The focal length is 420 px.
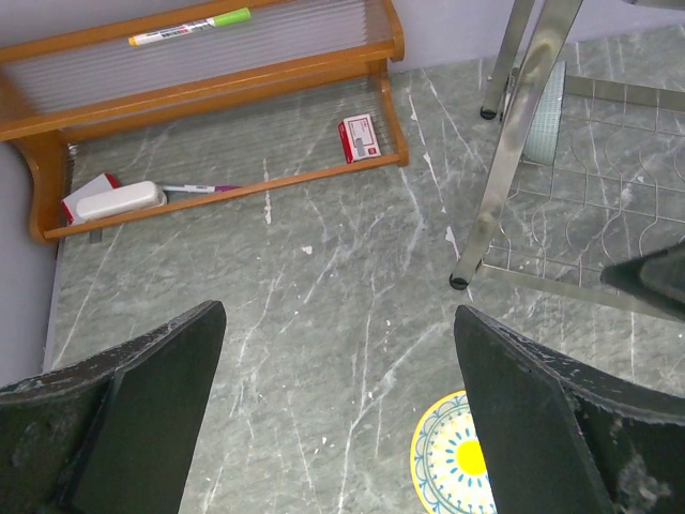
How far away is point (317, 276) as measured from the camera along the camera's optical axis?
51.4 cm

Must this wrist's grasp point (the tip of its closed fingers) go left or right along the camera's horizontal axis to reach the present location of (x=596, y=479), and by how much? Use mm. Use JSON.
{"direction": "right", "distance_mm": 41}

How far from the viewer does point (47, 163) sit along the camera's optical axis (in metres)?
0.567

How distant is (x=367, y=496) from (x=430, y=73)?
0.573 metres

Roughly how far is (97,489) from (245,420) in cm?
40.8

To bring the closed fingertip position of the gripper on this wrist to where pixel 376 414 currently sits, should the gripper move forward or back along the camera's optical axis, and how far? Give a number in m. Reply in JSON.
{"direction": "forward", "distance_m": 0.297}

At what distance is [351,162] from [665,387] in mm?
436

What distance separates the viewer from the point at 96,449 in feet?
0.231

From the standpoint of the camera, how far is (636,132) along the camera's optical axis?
1.859 feet

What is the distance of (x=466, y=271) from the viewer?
0.466m

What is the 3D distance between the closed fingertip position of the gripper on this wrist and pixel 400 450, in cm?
33.9

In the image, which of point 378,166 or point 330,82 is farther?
point 330,82

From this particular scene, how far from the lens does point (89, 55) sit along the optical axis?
0.508 meters

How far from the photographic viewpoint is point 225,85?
44.0 cm

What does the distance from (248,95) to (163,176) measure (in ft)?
0.569

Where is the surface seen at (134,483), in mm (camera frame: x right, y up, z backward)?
(-42, -46, -85)

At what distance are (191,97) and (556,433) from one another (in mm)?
462

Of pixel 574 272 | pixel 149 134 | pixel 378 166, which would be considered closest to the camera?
pixel 574 272

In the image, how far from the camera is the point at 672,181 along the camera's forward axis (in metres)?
0.533

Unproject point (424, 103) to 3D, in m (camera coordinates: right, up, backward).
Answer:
(0.121, 0.228, -0.610)

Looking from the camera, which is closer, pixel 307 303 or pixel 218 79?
pixel 218 79

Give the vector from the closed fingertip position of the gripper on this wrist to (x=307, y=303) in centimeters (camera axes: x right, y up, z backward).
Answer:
(-4.1, -3.3, -35.2)

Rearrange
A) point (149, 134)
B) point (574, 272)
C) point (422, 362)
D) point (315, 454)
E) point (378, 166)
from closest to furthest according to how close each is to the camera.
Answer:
point (315, 454) → point (422, 362) → point (574, 272) → point (378, 166) → point (149, 134)

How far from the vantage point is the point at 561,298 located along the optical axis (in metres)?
0.483

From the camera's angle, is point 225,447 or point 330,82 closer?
point 225,447

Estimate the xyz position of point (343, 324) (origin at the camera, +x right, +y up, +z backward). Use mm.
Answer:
(2, -75, -488)

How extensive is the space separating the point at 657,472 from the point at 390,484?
0.411m
